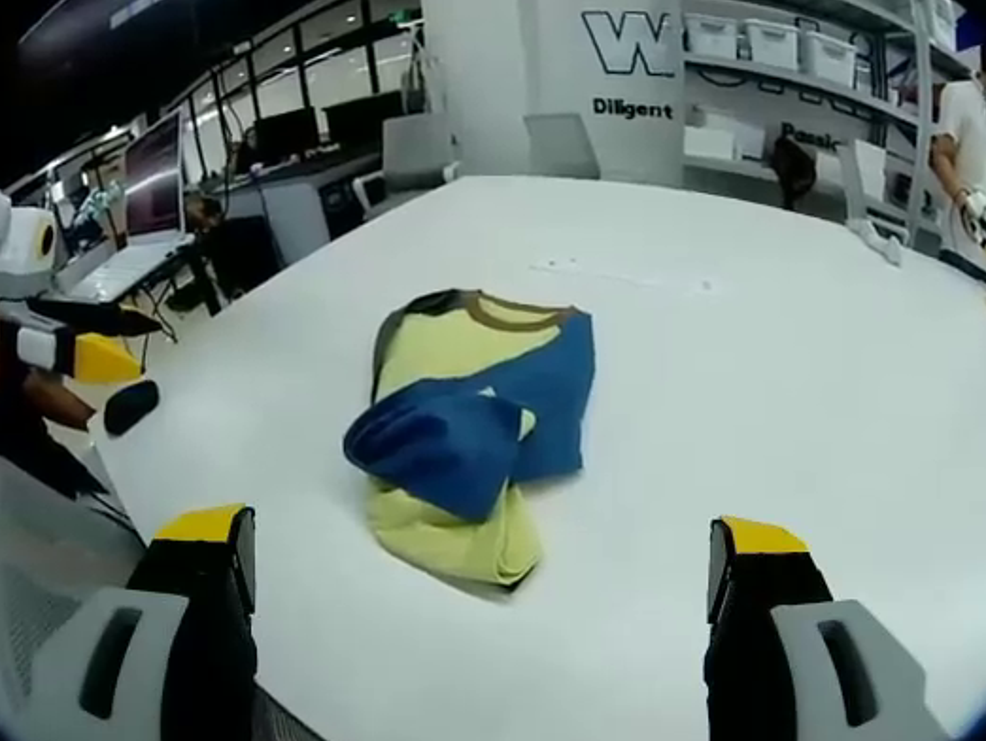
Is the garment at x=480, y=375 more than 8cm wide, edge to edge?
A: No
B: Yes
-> B
